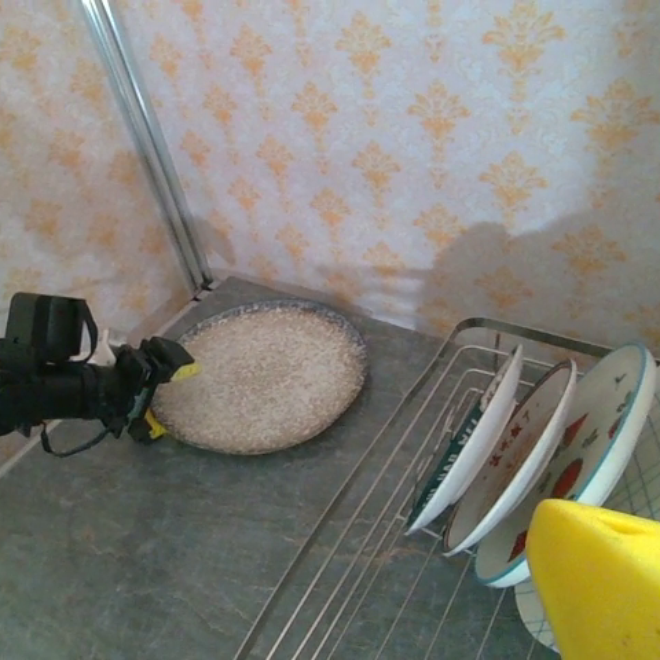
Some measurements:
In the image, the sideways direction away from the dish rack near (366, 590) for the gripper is left.
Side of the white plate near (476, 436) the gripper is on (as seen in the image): left
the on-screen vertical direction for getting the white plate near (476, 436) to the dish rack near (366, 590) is down
